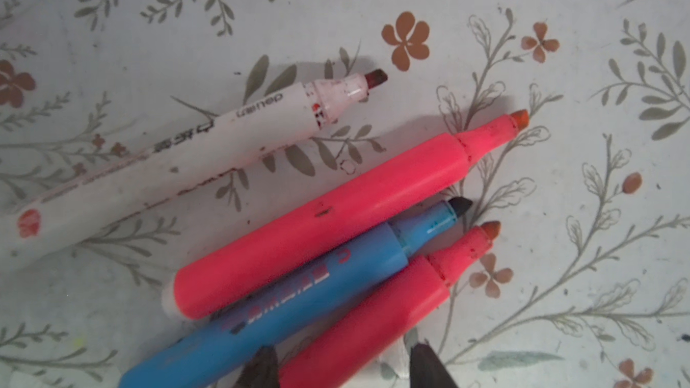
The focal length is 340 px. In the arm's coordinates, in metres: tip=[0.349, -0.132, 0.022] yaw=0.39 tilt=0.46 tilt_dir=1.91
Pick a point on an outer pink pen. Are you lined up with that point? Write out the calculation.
Outer pink pen: pixel (379, 321)
Where the gripper would land: (344, 348)
Gap right in the picture ≈ 0.011 m
Gap up in the picture ≈ 0.008 m
Picture right, in the arm's axes = (cos(yaw), sin(yaw)) = (cos(0.39), sin(0.39)) = (0.925, 0.380)
Picture up, in the arm's axes = (-sin(yaw), cos(yaw)) = (-0.380, 0.925)
Move = gap right × picture right + gap up × picture up = 0.011 × (0.925, 0.380) + 0.008 × (-0.380, 0.925) = (0.007, 0.012) m
Target = tip + move = (0.349, -0.132) + (0.007, 0.012) = (0.356, -0.120) m
Length of the move = √(0.007² + 0.012²) = 0.014 m
Lined up (within 0.02 m)? 0.014 < 0.02, so yes
